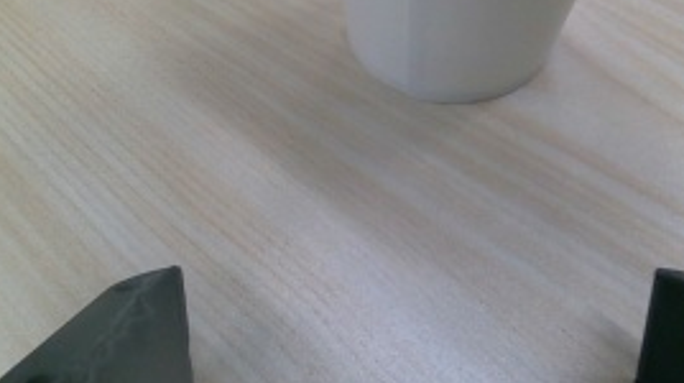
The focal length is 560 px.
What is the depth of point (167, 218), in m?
0.122
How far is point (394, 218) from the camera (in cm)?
12.2
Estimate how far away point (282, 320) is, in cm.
11.1
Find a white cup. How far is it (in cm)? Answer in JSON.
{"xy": [453, 19], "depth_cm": 12.0}
